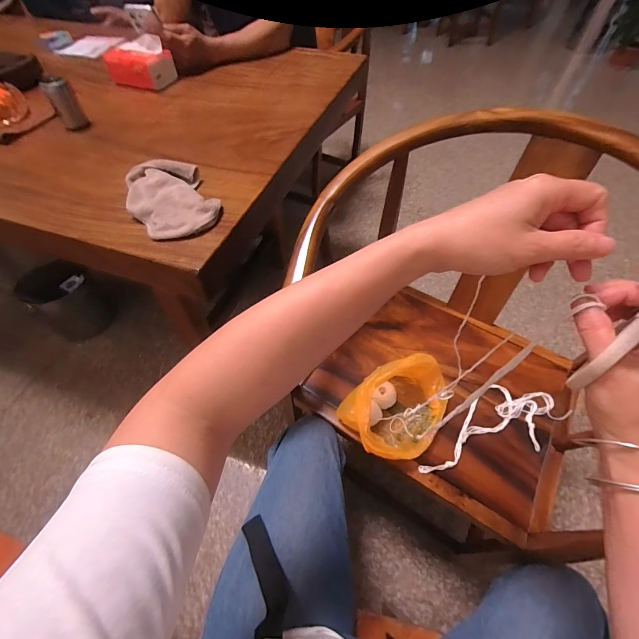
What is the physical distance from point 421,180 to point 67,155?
1706mm

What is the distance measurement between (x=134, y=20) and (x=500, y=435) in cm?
120.9

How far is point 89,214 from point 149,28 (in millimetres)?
591

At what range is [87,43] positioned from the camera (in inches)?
39.50

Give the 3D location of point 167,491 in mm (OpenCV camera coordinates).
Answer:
(-83, 94, 181)

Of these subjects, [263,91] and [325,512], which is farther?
[263,91]

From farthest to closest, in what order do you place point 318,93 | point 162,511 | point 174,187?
1. point 318,93
2. point 174,187
3. point 162,511

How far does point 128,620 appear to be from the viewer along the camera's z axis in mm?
143

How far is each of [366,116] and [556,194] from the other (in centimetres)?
252.1

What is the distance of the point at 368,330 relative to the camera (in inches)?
30.82

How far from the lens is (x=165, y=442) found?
0.216 meters

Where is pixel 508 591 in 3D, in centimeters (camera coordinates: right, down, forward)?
(28.7, 41.2, 50.2)

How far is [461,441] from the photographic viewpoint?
24.75 inches

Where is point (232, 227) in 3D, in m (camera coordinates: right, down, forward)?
(-0.135, -0.143, 0.516)

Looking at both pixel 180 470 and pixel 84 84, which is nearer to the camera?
pixel 180 470

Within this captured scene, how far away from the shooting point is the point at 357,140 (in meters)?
1.743

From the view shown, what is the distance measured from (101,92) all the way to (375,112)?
6.747 feet

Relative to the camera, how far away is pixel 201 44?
84.8 centimetres

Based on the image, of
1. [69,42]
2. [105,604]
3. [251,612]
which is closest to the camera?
[105,604]

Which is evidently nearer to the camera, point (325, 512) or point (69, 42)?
point (325, 512)

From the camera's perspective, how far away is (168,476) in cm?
18.6

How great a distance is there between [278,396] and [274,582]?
329 millimetres

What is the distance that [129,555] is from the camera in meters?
0.156
